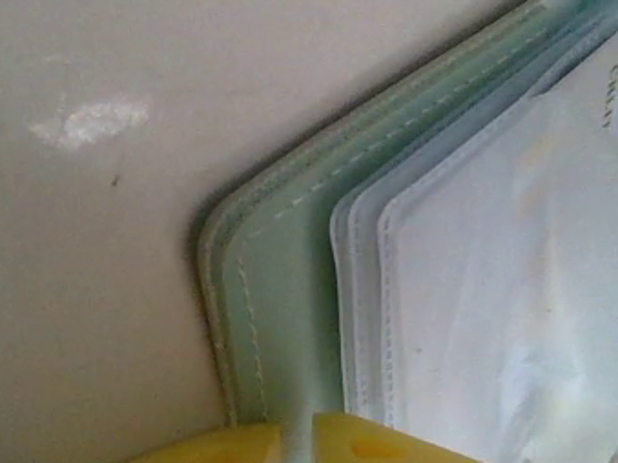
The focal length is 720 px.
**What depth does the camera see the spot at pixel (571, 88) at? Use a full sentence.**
The camera sees the spot at pixel (571, 88) at a depth of 4.0 inches.

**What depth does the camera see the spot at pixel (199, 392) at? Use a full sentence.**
The camera sees the spot at pixel (199, 392) at a depth of 3.1 inches.

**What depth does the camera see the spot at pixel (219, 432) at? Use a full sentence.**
The camera sees the spot at pixel (219, 432) at a depth of 3.3 inches.

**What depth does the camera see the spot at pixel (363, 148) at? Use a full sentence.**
The camera sees the spot at pixel (363, 148) at a depth of 3.1 inches.

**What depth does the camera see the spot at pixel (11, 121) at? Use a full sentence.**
The camera sees the spot at pixel (11, 121) at a depth of 1.9 inches.

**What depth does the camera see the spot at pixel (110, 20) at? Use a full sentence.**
The camera sees the spot at pixel (110, 20) at a depth of 2.0 inches.

